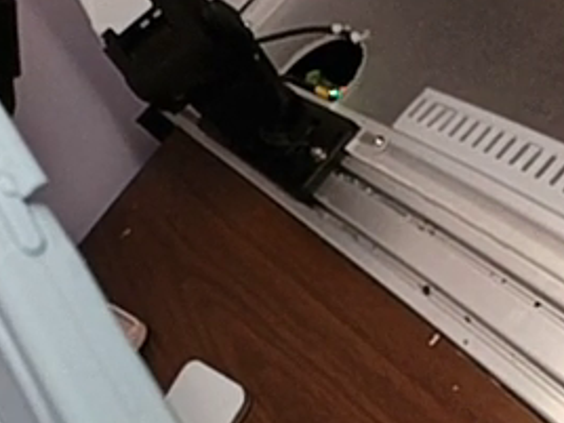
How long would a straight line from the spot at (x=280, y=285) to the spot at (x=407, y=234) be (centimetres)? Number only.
9.6
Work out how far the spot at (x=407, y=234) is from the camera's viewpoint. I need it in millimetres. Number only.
422
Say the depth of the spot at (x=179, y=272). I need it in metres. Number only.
0.551
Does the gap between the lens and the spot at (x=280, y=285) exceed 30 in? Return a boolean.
false
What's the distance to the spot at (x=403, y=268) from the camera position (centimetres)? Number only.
41.7
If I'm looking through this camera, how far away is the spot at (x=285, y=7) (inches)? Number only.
27.5
